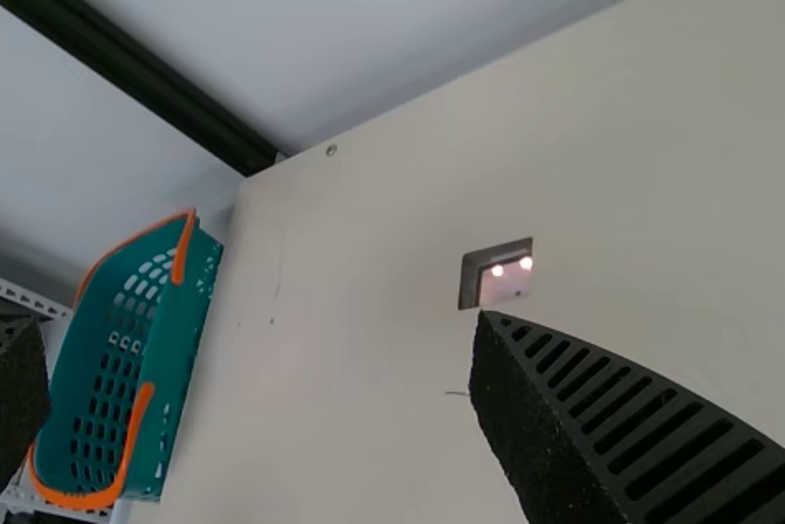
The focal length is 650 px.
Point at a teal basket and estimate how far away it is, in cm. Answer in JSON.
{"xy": [103, 445], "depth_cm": 92.7}
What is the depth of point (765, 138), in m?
0.390
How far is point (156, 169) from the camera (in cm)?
95.3
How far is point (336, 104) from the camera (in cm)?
75.3
